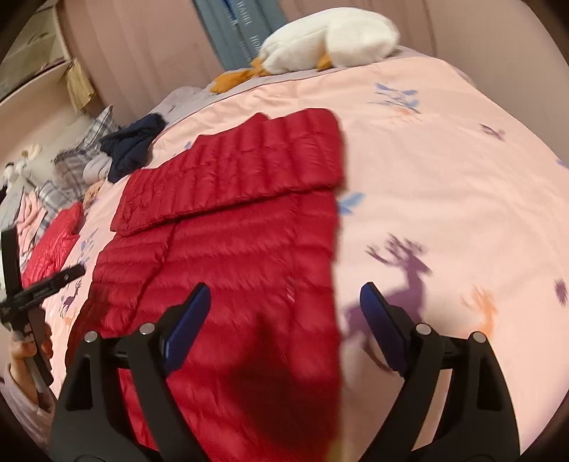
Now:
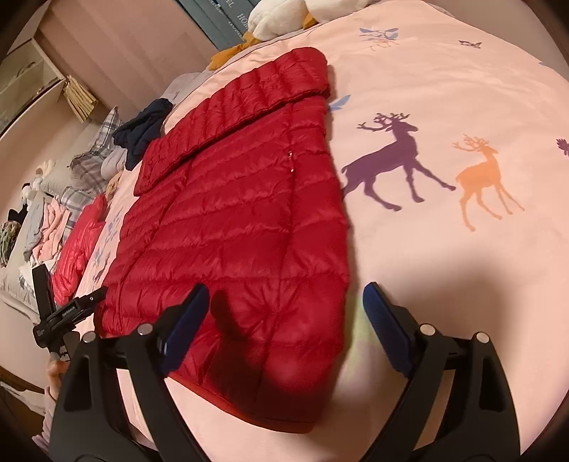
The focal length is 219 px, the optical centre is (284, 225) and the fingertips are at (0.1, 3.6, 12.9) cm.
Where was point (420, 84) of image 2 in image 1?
[442, 196]
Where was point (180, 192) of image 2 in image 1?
[161, 268]
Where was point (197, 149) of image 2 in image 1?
[183, 216]
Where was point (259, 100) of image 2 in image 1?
[260, 176]
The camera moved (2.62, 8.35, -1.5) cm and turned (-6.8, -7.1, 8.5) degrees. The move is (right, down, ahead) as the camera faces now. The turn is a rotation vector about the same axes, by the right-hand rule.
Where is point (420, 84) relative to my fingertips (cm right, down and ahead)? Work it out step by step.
Same point in image 1: (442, 196)
Lens distortion: too large to triangulate
Depth ≈ 17.5 cm
Right of the camera ≈ 15.5 cm
Down from the camera ≈ -16.1 cm
From the fingertips = (right, down, depth) - fingertips = (15.5, -16.1, 17.5) - (0.1, 3.6, 12.9) = (15.4, -19.7, 4.6) cm
Between the fingers? no
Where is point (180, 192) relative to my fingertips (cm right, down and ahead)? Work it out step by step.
Same point in image 1: (161, 268)
Lens distortion: too large to triangulate
Depth ≈ 24.4 cm
Right of the camera ≈ -12.7 cm
Down from the camera ≈ -4.1 cm
From the fingertips = (right, down, depth) - fingertips = (-12.7, -4.1, 24.4) - (0.1, 3.6, 12.9) = (-12.8, -7.7, 11.5) cm
Between the fingers? no
